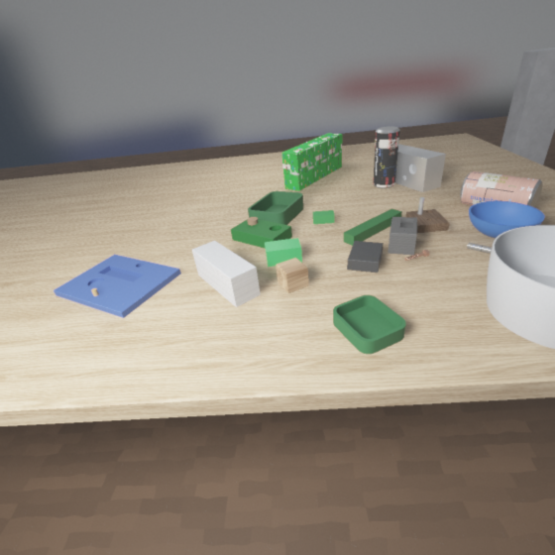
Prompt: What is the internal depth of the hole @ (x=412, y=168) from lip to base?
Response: 0.9 cm.

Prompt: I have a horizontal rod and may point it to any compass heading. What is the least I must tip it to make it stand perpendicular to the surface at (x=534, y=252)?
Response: 7°.

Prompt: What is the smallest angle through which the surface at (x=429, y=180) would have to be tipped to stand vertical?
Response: 0°.

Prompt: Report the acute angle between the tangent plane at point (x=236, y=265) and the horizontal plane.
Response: 0°.

